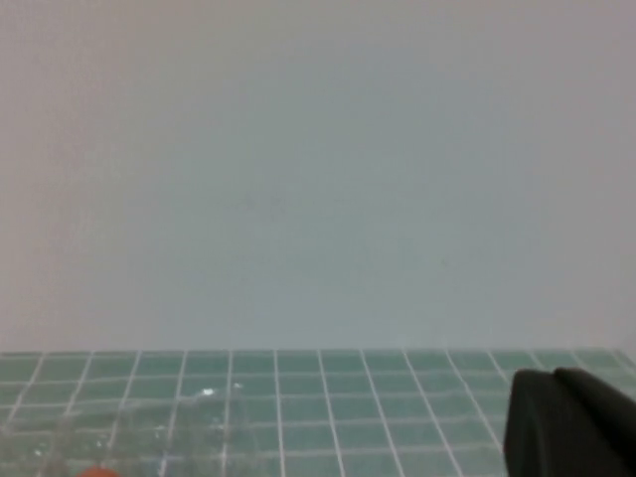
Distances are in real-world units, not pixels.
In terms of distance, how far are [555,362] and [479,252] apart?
16.2 centimetres

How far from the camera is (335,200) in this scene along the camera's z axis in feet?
1.930

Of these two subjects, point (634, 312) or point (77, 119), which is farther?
point (634, 312)

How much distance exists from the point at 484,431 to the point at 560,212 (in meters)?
0.238

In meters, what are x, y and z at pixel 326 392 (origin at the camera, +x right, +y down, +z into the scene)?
(0.016, 0.144, 0.584)

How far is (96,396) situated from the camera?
0.550 meters

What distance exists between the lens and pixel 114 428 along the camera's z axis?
0.513 meters

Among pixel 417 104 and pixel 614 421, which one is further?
pixel 417 104

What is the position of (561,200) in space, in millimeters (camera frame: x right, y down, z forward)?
(258, -46, 617)

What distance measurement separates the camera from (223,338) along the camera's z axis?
2.111 ft

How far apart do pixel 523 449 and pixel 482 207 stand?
1.737 feet

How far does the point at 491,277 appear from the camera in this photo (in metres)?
0.648

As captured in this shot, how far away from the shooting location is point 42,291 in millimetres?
597

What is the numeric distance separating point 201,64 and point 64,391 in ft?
1.050

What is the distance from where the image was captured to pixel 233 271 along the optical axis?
2.006 feet

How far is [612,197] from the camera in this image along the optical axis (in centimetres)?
62.2

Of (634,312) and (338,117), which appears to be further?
(634,312)

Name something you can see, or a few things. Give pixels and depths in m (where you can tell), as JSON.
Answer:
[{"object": "tray", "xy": [150, 428], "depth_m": 0.517}, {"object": "egg", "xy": [94, 473]}]
